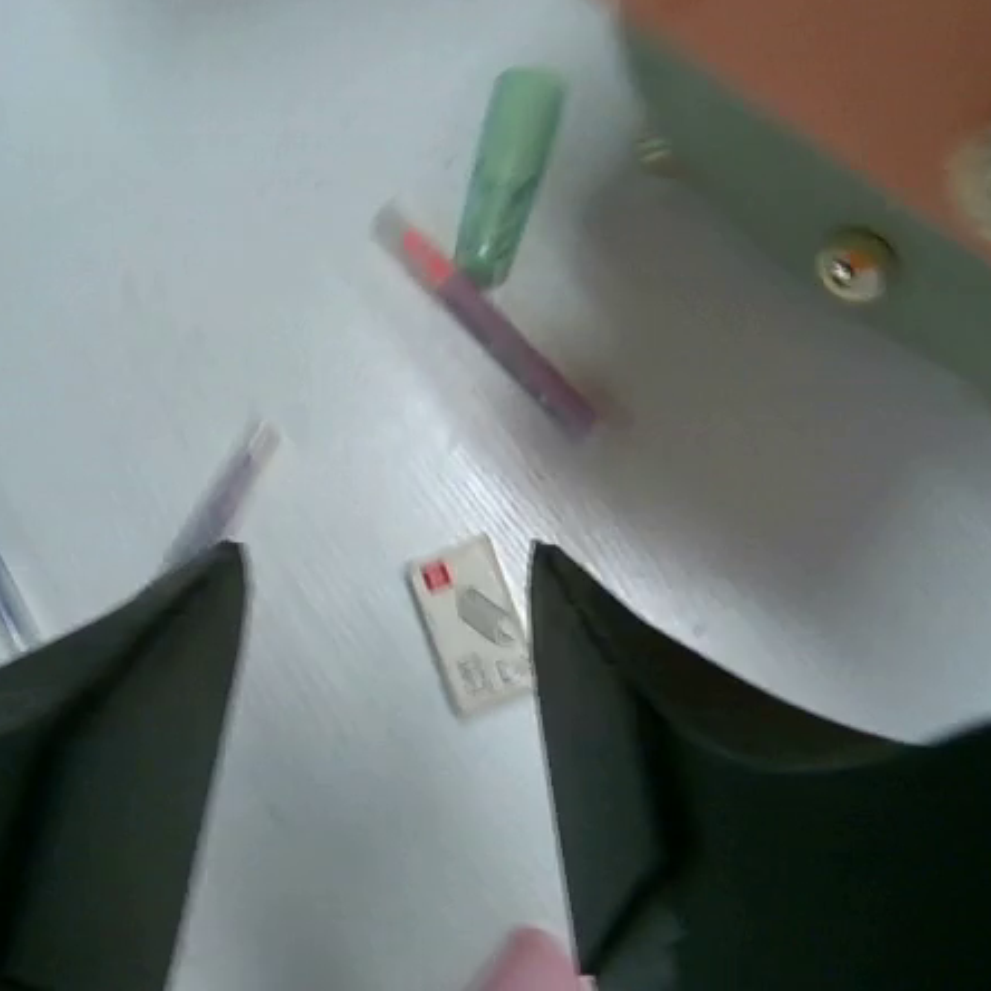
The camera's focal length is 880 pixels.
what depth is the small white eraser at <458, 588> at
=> 307 millimeters
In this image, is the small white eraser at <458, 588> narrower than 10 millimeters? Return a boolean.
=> False
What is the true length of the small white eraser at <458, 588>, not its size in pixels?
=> 55 millimeters
